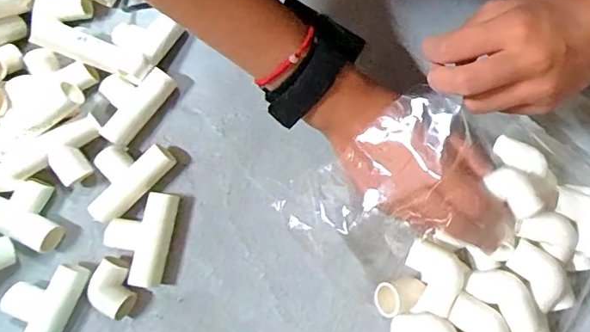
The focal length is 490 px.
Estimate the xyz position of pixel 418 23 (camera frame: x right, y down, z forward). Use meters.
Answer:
(0.119, -0.137, 0.444)

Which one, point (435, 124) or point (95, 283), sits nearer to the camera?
point (435, 124)

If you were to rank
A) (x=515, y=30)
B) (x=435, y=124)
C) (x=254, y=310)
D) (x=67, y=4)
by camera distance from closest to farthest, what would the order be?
(x=515, y=30) < (x=435, y=124) < (x=254, y=310) < (x=67, y=4)

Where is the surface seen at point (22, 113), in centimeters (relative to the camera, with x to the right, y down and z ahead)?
(-21.9, -4.7, 44.7)

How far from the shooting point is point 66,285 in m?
0.430

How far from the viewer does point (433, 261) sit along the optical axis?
0.365 metres

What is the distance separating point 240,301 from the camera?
0.424 metres

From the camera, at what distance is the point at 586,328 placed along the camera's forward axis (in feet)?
1.213

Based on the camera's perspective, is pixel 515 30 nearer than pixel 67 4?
Yes

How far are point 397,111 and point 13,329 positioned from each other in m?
0.359

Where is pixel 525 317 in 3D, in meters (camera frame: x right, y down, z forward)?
(0.164, 0.107, 0.336)

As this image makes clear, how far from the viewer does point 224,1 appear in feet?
0.975

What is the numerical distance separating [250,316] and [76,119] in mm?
219

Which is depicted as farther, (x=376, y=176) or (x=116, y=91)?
(x=116, y=91)

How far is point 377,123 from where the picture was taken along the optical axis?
324 millimetres

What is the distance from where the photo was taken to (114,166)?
17.37 inches

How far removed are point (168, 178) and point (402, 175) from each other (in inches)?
8.60

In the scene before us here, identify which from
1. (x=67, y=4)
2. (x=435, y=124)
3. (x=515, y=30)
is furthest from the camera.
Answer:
(x=67, y=4)

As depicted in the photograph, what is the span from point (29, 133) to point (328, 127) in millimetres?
250

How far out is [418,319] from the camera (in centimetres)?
35.7

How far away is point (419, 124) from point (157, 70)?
9.80 inches

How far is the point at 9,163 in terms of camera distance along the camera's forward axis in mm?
437

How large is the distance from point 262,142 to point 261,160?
1.6cm
